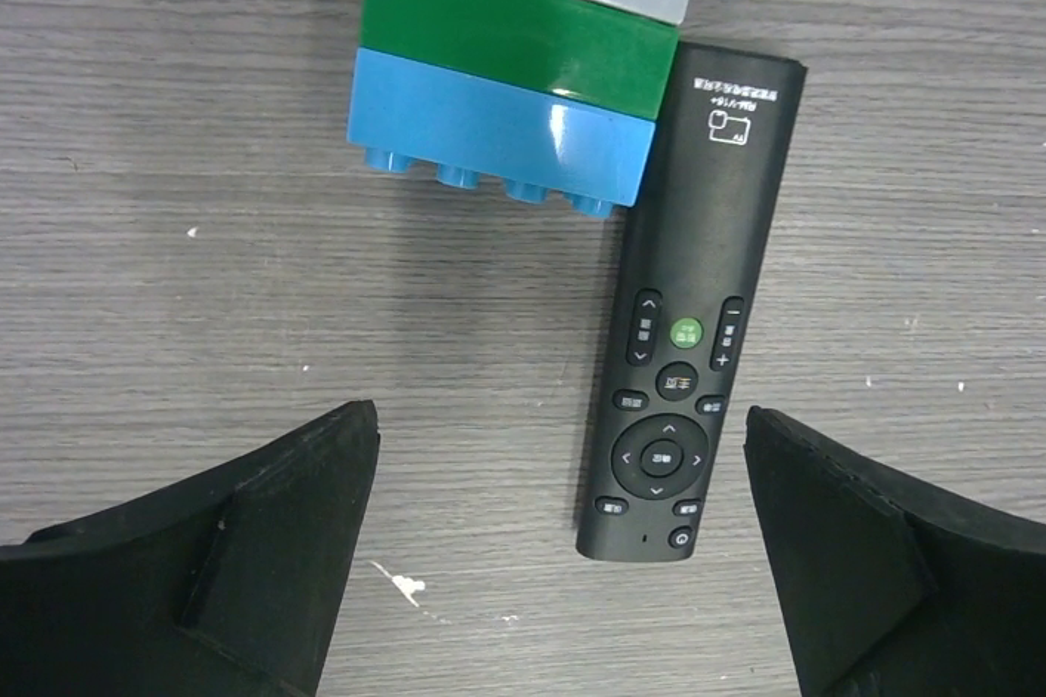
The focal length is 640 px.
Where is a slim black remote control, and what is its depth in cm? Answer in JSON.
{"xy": [699, 216], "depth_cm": 16.6}
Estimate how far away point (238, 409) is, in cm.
18.3
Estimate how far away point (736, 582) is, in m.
0.232
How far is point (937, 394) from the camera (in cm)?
21.4
